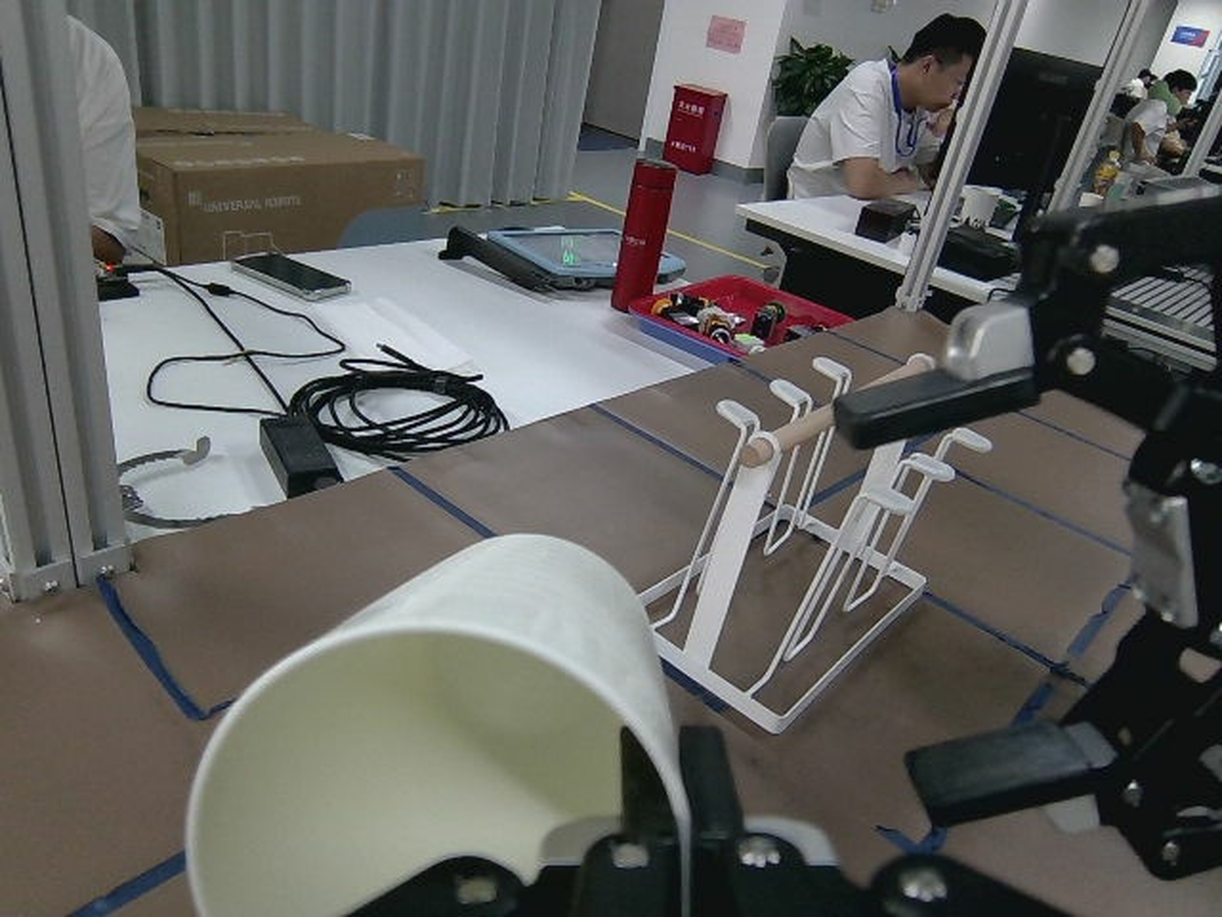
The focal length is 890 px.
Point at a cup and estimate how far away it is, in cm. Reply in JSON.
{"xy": [443, 726], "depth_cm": 20.5}
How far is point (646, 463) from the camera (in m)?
0.810
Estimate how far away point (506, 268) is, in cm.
140.7
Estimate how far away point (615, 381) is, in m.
1.142
